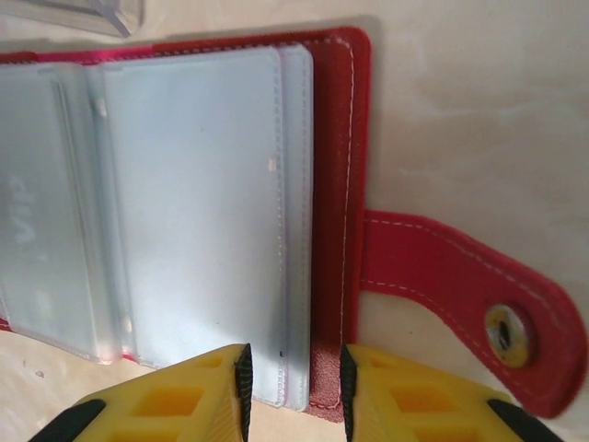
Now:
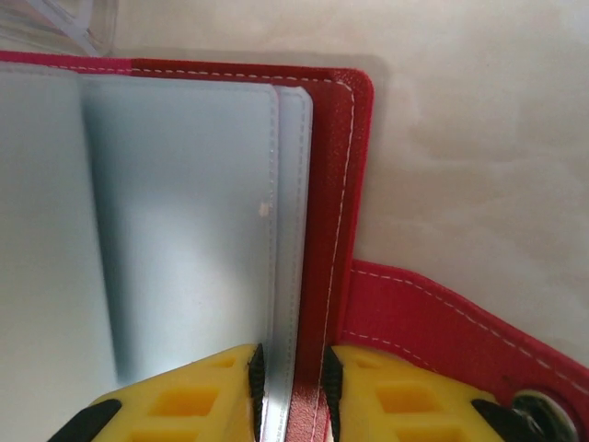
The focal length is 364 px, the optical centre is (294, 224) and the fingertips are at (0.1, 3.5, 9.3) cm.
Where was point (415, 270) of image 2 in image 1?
[426, 217]
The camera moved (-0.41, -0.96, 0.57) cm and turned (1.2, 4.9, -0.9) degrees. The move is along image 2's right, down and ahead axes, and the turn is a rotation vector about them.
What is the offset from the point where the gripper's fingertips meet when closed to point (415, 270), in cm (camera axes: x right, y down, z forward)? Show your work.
Same point in image 1: (426, 217)
Lens distortion: small
With the camera's turn undone = (426, 217) rotated by (-1.2, -4.9, 0.9) degrees = (392, 226)
Parallax in y = 226 − 270 = -44 px
Pixels from centre = 226 − 224 = 2 px
Depth = (focal length × move down − pixels from centre × move ahead) / parallax = (364 × (-0.96) − 2 × 0.57) / (-44) = (-349.44 − 1.14) / (-44) = -350.58 / (-44) = 8.0 cm
Right of the camera = (x − centre x) × depth / focal length = (415 − 294) × 8.0 / 364 = 2.7 cm
Down from the camera = (y − centre y) × depth / focal length = (270 − 224) × 8.0 / 364 = 1.0 cm
Offset = (right, down, depth) − fingertips = (2.7, 1.0, 8.0) − (0.1, 3.5, 9.3) = (2.6, -2.5, -1.3) cm
If I closed now, would that point be between the fingertips? no
